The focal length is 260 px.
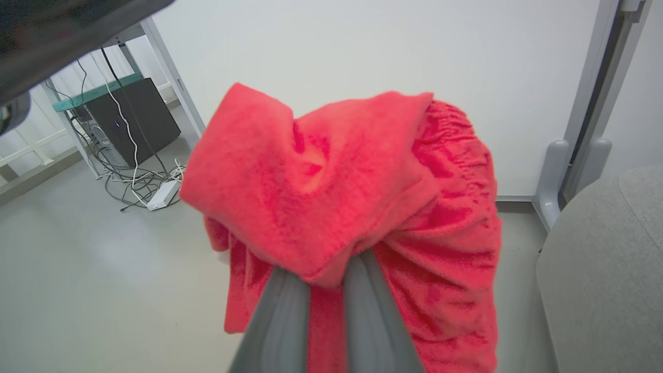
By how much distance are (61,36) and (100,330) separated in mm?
959

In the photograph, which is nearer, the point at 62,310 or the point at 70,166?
the point at 62,310

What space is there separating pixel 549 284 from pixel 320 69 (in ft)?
2.001

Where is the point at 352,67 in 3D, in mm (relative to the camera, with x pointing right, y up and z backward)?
(53, 270, -578)

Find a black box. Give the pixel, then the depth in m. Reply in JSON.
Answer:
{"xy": [136, 118], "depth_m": 1.596}

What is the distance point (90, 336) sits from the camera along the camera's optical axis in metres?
0.672

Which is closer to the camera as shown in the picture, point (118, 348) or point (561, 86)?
point (561, 86)

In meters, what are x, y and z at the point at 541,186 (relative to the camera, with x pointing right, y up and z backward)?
(0.532, -0.006, -0.616)

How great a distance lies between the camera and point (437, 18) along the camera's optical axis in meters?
0.477

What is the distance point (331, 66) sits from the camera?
23.23 inches

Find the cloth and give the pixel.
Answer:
[331,207]

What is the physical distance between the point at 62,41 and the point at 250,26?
0.622m

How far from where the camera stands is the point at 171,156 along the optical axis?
166.0cm

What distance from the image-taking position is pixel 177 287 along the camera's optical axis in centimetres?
75.4

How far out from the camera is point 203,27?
0.621 metres

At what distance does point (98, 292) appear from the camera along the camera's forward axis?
0.802 metres

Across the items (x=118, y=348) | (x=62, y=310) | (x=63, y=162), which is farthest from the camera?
(x=63, y=162)

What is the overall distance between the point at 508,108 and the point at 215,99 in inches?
29.88

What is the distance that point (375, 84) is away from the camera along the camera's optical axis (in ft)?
1.925
